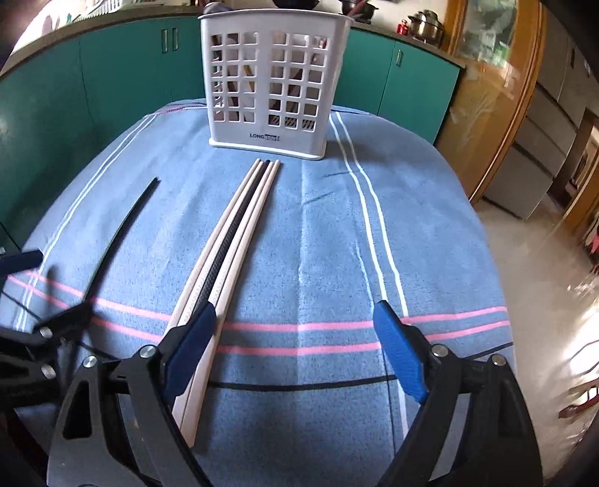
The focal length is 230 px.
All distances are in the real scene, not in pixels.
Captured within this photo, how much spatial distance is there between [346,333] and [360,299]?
25 millimetres

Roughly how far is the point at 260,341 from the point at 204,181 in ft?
0.502

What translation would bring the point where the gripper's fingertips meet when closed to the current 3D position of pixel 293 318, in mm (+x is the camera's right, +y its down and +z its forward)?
(-2, 7, 1)

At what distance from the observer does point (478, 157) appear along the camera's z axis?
0.754 meters

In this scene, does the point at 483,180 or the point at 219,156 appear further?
the point at 483,180

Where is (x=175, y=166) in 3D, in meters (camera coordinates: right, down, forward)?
(-0.129, -0.082, 0.213)

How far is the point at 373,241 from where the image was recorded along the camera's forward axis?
17.3cm

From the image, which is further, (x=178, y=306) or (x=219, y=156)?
(x=219, y=156)

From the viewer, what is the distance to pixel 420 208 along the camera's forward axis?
0.204 meters

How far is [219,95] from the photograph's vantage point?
0.628 feet

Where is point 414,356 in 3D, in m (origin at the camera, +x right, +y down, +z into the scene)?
(0.043, 0.041, 0.069)

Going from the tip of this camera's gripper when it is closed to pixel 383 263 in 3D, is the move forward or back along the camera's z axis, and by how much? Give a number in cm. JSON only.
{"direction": "forward", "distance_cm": 3.1}

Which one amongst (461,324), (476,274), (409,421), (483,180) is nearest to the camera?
(409,421)

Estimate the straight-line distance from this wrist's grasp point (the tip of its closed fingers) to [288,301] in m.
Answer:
0.010

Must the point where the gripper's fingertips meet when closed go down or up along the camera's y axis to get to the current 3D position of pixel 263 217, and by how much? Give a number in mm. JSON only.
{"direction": "up", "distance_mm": 57}

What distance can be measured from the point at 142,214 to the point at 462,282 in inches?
10.98

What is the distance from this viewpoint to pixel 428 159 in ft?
0.905

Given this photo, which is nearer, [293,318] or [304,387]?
[304,387]

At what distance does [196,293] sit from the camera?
12.9 centimetres

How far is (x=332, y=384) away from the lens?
0.106 m

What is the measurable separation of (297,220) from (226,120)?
0.464 feet

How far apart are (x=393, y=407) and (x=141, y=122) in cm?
48.1

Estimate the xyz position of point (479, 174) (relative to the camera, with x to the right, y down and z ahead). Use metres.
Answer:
(0.804, -0.303, 0.743)

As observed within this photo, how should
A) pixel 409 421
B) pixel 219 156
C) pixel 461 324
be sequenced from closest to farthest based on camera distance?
1. pixel 409 421
2. pixel 461 324
3. pixel 219 156

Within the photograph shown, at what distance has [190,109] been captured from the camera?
0.308 m

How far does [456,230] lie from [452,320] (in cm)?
10.4

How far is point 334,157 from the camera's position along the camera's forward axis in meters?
0.244
